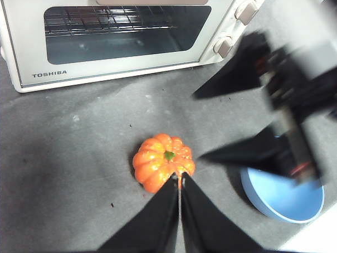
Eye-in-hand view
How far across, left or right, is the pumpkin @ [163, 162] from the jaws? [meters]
left 0.023 m

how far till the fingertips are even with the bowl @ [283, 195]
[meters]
0.244 m

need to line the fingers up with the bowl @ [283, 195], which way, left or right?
right

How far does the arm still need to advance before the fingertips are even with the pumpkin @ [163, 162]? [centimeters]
18.9 cm

